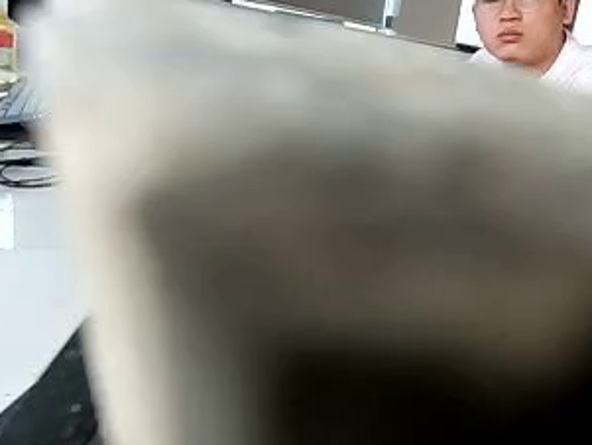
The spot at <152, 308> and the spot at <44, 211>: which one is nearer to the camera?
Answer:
The closer one is the spot at <152, 308>.
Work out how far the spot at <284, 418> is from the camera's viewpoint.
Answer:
Close to 5.1 cm.
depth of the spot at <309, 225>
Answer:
5.1 cm or so.
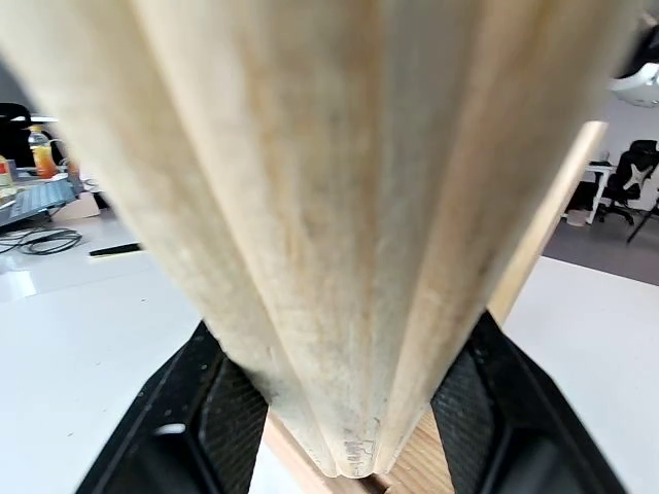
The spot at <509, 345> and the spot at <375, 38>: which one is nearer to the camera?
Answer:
The closer one is the spot at <375, 38>.
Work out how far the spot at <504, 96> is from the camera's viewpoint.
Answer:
Close to 3.2 cm.
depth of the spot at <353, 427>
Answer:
7.8 cm or so.
